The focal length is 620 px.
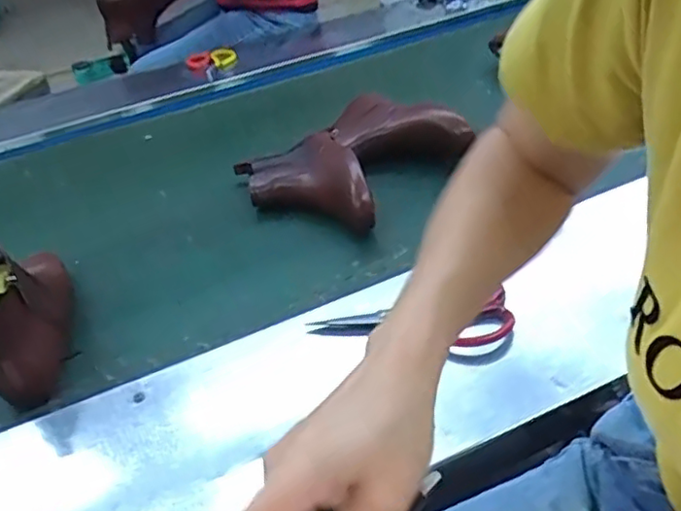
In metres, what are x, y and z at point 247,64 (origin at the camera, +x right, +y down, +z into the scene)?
(-0.201, -0.411, 1.338)

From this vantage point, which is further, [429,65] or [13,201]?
[429,65]

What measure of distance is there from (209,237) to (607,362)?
1.783 ft

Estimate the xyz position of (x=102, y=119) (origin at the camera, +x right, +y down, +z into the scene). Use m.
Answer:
(-0.456, -0.261, 1.187)

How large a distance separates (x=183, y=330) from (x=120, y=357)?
0.241ft

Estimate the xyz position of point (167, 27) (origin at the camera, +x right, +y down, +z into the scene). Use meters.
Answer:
(-0.427, -0.562, 1.531)

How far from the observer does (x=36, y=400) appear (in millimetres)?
644

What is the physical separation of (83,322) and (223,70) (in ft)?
2.416

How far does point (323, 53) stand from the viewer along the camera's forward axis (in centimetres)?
133.6

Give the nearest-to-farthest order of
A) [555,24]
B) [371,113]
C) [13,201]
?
1. [555,24]
2. [371,113]
3. [13,201]

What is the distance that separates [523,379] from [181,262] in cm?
48.2

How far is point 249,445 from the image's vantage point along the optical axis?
0.549 metres

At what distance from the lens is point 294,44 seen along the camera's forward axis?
1471 millimetres

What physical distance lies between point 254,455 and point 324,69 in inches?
38.74

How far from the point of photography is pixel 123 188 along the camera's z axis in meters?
1.134

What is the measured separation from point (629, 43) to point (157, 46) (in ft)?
4.622

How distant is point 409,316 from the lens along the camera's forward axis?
0.326 meters

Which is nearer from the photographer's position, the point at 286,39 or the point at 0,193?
the point at 0,193

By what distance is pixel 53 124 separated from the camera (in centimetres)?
117.5

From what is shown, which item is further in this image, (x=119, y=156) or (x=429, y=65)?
(x=429, y=65)

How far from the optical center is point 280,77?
1279 millimetres

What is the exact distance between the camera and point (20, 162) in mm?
1119

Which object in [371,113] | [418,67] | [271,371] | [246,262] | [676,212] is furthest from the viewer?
[418,67]
